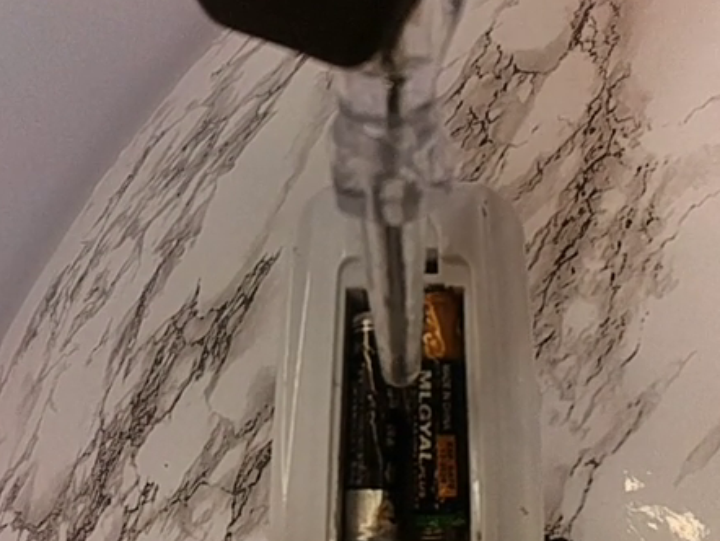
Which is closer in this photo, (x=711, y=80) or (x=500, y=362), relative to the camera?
(x=500, y=362)

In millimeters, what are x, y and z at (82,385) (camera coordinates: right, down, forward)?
(-177, 71, 315)

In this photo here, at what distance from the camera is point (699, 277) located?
0.444 ft

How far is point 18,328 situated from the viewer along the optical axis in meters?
0.452

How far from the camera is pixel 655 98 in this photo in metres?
0.173

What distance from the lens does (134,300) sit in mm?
321

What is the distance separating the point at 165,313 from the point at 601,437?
0.235 metres

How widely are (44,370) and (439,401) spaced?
1.231 feet

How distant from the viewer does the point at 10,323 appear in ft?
1.568

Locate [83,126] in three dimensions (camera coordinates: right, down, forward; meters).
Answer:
(-0.275, -0.143, 0.489)

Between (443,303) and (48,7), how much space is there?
1.703 feet

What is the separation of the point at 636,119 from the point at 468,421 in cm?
14.1

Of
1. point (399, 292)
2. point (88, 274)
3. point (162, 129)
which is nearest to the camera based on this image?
point (399, 292)

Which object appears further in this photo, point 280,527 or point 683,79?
point 683,79

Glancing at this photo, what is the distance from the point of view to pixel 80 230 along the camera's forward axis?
0.458 m

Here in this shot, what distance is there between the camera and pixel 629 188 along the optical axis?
163 millimetres

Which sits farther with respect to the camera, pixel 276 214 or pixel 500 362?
pixel 276 214

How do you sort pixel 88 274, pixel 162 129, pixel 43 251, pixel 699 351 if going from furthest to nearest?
pixel 43 251
pixel 162 129
pixel 88 274
pixel 699 351

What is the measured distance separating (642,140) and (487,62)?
0.308ft

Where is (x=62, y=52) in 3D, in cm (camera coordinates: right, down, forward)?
(-28.7, -20.9, 45.1)

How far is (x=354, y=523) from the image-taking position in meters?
0.083

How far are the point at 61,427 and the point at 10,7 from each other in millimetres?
381

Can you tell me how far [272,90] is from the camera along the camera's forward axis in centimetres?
35.1
